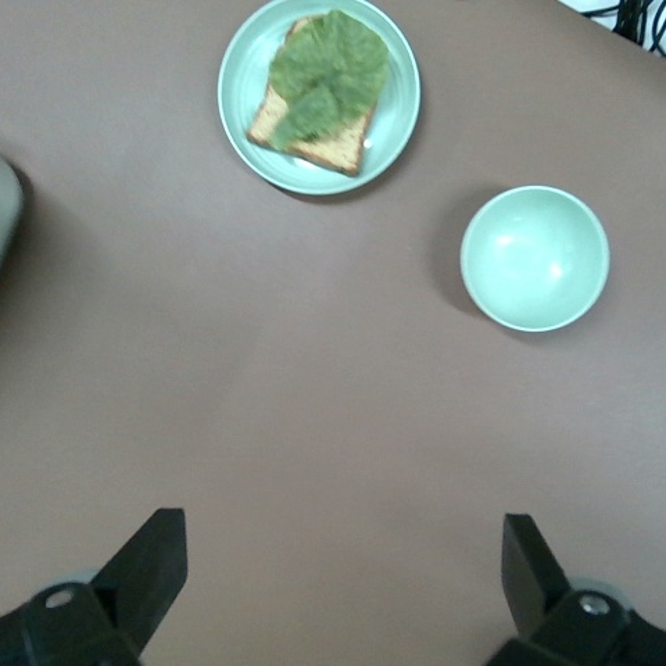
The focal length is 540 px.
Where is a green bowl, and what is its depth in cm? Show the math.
Location: (536, 246)
Edge pixels: (461, 258), (608, 258)
Apparent span = 608 − 461 = 147 px
Physical span ≈ 13.6 cm
Depth = focal length × physical span / apparent span = 540 × 13.6 / 147 = 50.0 cm
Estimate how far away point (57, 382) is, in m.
0.566
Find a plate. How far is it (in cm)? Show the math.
Location: (250, 54)
Edge pixels: (218, 97), (419, 97)
Apparent span = 419 − 218 = 201 px
Physical span ≈ 19.9 cm
Depth = focal length × physical span / apparent span = 540 × 19.9 / 201 = 53.5 cm
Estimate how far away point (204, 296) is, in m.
0.559
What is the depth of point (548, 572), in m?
0.118
